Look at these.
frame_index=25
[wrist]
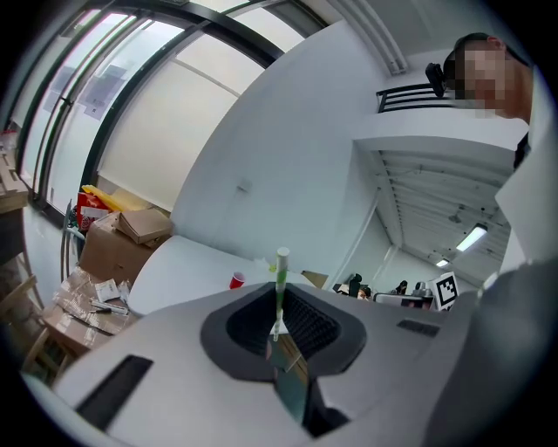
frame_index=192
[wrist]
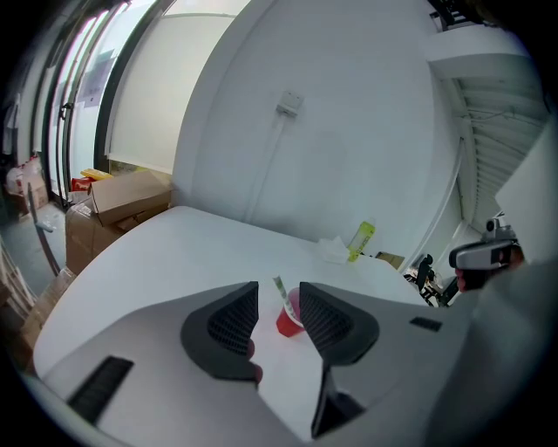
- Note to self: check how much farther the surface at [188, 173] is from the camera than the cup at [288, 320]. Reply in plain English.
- Depth-wise, the surface at [188, 173] exceeds the cup at [288, 320] by 0.27 metres.
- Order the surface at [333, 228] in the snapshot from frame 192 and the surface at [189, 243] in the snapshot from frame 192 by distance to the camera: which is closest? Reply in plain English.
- In the depth comparison of the surface at [333, 228] in the snapshot from frame 192 and the surface at [189, 243] in the snapshot from frame 192, the closer one is the surface at [189, 243] in the snapshot from frame 192.
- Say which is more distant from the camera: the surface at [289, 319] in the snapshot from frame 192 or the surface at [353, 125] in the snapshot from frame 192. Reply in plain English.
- Measured from the camera, the farther of the surface at [289, 319] in the snapshot from frame 192 and the surface at [353, 125] in the snapshot from frame 192 is the surface at [353, 125] in the snapshot from frame 192.
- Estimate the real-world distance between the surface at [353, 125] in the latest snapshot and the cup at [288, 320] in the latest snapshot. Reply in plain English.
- A string stretched from the surface at [353, 125] in the latest snapshot to the cup at [288, 320] in the latest snapshot would measure 0.73 metres.
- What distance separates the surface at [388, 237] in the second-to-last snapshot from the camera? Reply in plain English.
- Seen from the camera, the surface at [388, 237] in the second-to-last snapshot lies at a depth of 4.16 metres.
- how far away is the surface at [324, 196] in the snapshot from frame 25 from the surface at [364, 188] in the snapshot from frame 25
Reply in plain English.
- The vector from the surface at [364, 188] in the snapshot from frame 25 to the surface at [324, 196] in the snapshot from frame 25 has a length of 0.95 metres.
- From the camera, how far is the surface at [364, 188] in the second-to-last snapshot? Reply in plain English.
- Measured from the camera, the surface at [364, 188] in the second-to-last snapshot is 1.75 metres away.
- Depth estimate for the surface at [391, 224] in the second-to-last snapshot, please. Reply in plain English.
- Measured from the camera, the surface at [391, 224] in the second-to-last snapshot is 3.24 metres away.
